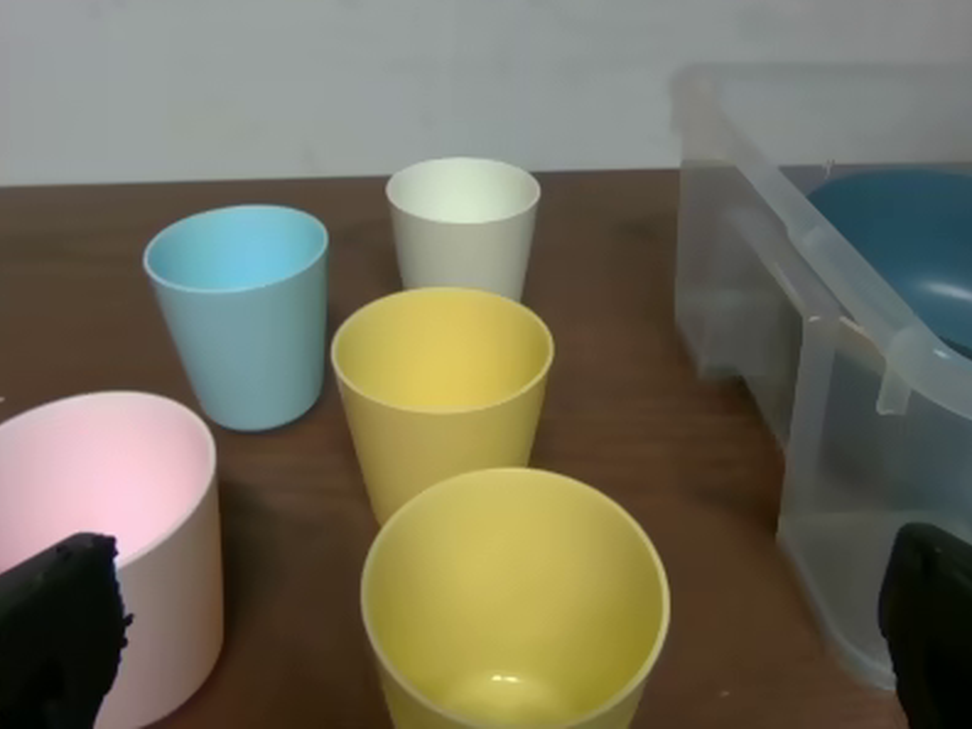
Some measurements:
Compute the depth of the light blue cup in camera coordinates. -> About 31 centimeters
need width of the light blue cup -> About 7 centimeters
The length of the light blue cup is what? -> About 10 centimeters
